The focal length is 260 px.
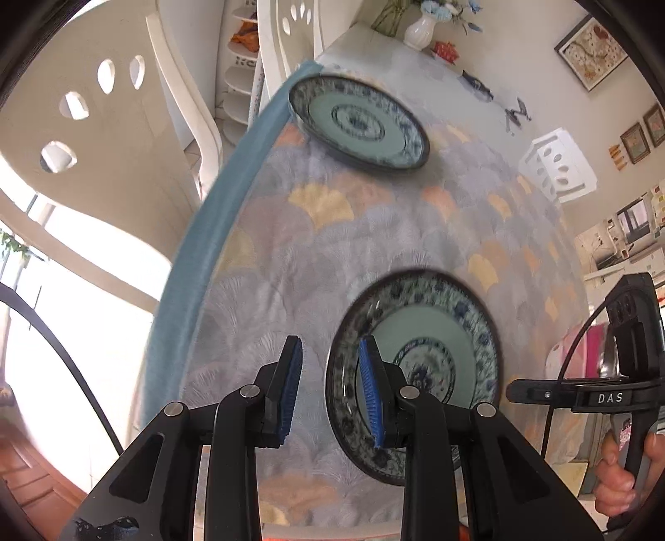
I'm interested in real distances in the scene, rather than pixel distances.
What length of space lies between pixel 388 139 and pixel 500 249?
0.661 ft

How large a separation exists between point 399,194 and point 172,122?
37.1 centimetres

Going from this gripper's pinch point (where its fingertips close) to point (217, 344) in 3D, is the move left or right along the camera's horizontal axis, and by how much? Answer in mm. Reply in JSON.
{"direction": "left", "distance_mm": 72}

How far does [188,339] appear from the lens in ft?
0.475

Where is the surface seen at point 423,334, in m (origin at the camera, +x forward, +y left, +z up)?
(0.195, -0.076, -0.046)

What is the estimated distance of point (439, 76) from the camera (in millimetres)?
521

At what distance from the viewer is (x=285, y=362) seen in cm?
9.8

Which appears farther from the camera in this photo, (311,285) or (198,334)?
(311,285)

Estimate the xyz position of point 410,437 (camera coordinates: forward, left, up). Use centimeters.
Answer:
(6.2, -2.4, -4.7)

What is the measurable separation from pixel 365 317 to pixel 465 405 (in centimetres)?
13.2

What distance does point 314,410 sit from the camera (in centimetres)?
15.6

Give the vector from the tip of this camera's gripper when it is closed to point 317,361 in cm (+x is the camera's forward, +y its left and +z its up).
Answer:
(3.8, 0.8, -2.2)

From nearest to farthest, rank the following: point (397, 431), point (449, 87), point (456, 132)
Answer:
point (397, 431) → point (456, 132) → point (449, 87)

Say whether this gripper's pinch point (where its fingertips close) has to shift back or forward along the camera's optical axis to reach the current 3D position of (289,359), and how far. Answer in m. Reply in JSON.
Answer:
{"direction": "back", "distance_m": 0.030}

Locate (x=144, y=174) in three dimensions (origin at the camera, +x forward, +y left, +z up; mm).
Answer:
(281, 274, 153)

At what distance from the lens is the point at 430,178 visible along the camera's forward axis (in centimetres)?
27.5

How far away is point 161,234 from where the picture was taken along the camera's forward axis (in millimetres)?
359

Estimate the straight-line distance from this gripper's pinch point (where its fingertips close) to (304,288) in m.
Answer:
0.062

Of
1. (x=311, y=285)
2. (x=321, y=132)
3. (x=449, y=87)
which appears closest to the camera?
(x=311, y=285)

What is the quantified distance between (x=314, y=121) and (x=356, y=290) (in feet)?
0.592

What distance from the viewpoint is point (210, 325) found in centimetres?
15.3

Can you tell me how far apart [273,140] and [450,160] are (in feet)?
0.811

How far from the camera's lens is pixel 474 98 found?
562mm

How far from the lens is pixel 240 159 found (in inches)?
7.86

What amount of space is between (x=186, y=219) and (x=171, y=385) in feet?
1.296

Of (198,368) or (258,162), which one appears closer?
(198,368)
